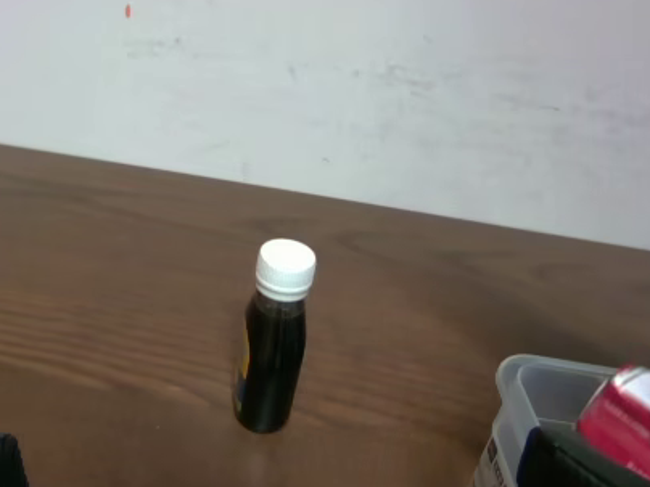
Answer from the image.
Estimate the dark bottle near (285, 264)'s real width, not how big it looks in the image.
3.2 centimeters
